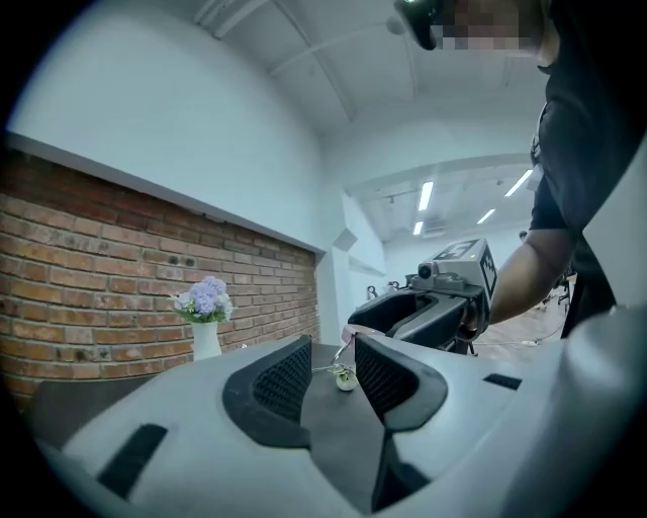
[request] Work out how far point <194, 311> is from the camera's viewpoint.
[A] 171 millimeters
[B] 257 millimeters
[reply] B
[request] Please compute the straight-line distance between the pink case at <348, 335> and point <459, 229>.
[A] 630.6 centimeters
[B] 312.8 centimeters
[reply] A
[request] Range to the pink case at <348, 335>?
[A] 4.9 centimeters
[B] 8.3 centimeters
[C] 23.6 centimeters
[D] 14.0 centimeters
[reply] D
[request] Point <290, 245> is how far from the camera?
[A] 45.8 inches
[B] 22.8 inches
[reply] A
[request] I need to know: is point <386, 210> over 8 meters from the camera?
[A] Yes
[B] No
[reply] B
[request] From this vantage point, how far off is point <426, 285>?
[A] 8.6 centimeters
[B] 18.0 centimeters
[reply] B
